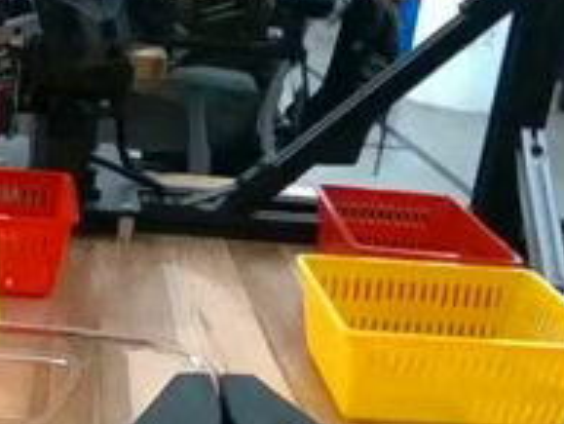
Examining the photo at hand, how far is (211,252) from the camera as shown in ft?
2.478

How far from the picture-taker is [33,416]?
1.537 feet

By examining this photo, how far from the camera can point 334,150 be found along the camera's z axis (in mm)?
793

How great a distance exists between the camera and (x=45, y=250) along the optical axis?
0.612 m

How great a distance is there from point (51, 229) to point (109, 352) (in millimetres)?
102

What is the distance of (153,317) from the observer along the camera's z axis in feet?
2.022

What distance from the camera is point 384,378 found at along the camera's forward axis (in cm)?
51.5

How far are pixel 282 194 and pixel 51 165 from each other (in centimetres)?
19.9

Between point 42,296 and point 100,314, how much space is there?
45 mm

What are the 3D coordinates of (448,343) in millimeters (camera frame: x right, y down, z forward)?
(85, 69, 510)

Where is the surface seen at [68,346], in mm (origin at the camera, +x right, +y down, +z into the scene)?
(-129, 81, 553)

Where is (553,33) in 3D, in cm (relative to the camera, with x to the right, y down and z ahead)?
(20.8, -13.8, 78.5)

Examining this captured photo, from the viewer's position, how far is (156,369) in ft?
1.780

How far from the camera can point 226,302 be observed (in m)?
0.659

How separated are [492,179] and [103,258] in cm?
33.3

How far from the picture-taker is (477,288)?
0.623m

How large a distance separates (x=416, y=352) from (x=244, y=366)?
10.9 centimetres
